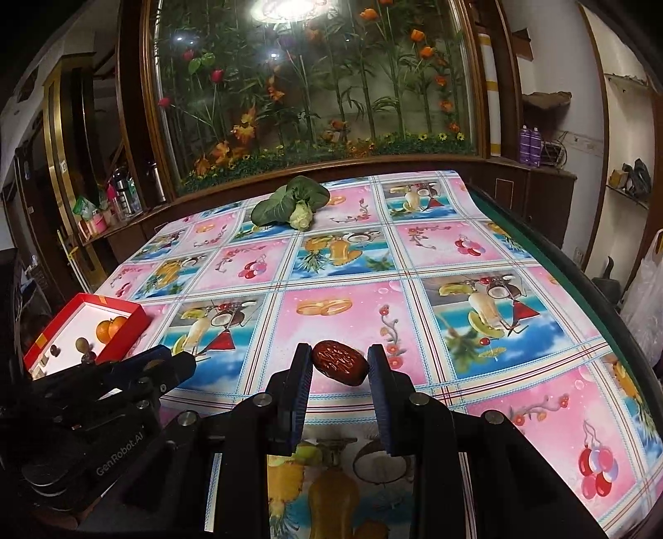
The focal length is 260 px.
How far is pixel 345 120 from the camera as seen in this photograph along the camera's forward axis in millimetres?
1103

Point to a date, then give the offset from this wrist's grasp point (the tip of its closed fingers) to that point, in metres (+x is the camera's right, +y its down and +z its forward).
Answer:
(340, 368), offset (0.000, 0.002, -0.016)

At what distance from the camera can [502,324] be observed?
0.193 meters

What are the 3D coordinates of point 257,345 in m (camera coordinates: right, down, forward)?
(-0.072, 0.055, 0.215)

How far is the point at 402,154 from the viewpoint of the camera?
45.53 inches

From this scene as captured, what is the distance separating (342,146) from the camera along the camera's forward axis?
3.819 ft

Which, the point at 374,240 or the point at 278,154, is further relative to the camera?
the point at 278,154

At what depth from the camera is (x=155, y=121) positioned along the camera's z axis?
96.8 centimetres

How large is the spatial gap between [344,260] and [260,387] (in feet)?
0.626

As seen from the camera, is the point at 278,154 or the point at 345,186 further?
the point at 278,154

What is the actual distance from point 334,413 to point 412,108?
4.605ft

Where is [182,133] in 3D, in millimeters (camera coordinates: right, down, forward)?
(-898, -873, 1084)

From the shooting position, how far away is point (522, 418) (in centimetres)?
12.0

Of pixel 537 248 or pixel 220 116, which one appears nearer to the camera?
pixel 537 248

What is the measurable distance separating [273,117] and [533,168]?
136.0 cm

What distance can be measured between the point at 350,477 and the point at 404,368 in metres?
0.089

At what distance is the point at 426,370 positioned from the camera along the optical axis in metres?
0.173

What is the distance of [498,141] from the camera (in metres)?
1.099
